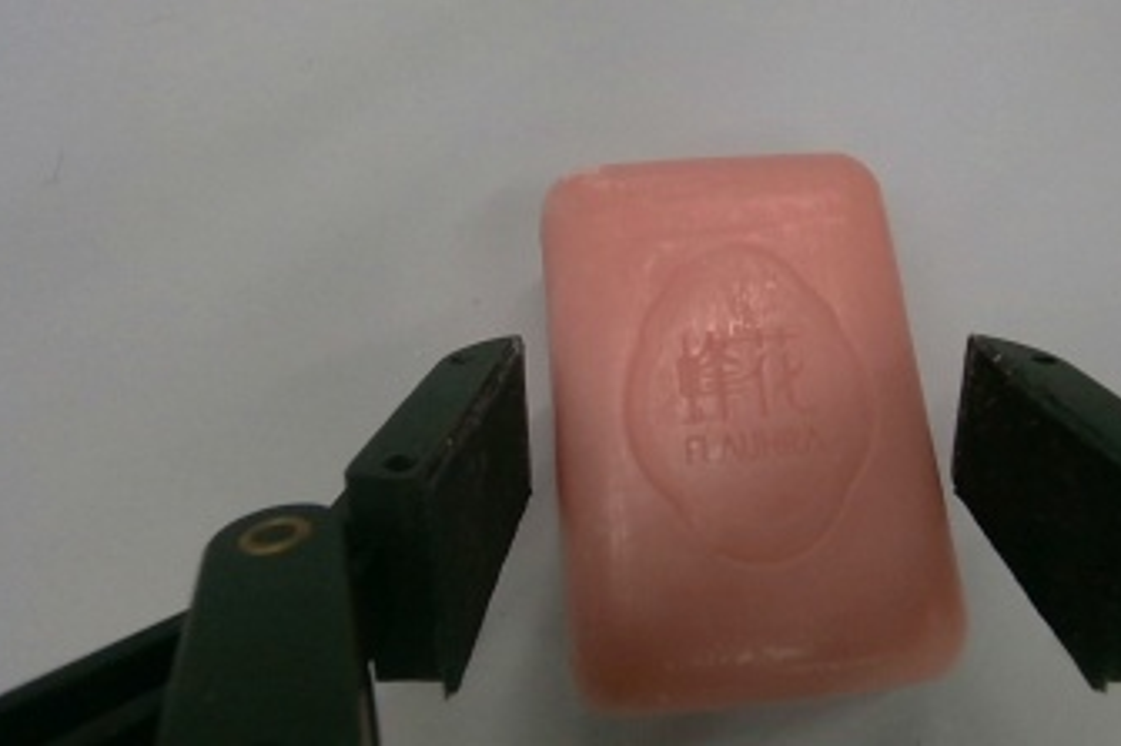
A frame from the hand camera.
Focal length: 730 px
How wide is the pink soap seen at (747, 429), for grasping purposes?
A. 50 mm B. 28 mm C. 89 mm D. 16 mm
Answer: A
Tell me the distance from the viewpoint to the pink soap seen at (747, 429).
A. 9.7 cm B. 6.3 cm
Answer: A
